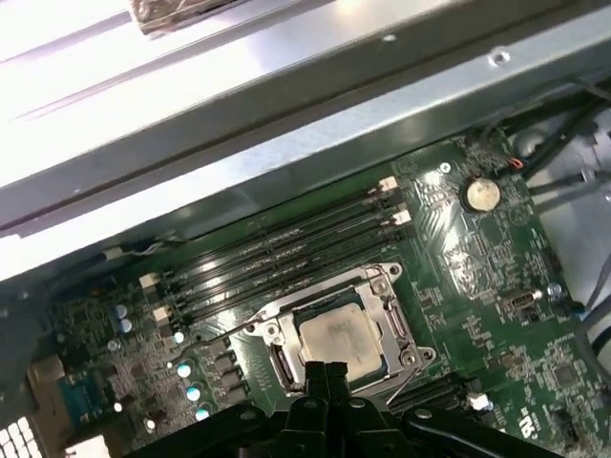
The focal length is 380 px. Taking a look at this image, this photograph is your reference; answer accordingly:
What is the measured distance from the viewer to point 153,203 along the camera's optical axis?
8.2cm

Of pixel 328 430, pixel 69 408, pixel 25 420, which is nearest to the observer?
pixel 328 430

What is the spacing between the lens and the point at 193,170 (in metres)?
0.082

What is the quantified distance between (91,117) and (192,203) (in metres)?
0.222

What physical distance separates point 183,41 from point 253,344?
0.678 feet

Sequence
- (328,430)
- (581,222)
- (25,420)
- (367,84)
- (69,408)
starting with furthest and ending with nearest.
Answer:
(581,222) > (69,408) > (25,420) > (328,430) > (367,84)

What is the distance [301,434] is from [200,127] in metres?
0.076

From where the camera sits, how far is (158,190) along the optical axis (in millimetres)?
82

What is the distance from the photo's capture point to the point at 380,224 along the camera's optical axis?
0.226m

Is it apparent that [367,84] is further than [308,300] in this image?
No

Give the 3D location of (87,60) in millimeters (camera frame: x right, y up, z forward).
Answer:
(-147, 118, 256)

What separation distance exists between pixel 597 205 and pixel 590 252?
0.101 feet

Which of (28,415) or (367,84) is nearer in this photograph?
(367,84)

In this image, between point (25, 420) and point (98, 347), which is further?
point (98, 347)

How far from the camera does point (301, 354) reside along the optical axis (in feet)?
0.731

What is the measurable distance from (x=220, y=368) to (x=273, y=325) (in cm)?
4.1

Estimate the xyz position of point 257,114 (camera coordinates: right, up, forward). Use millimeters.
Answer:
(-10, 26, 82)

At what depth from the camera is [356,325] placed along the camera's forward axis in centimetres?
22.2

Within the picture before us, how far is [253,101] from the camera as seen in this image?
82mm

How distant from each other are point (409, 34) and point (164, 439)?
0.376ft

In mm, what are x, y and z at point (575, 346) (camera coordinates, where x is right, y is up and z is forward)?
(167, -70, 230)

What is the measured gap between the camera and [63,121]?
0.839 feet

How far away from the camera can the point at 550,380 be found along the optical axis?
0.230 metres
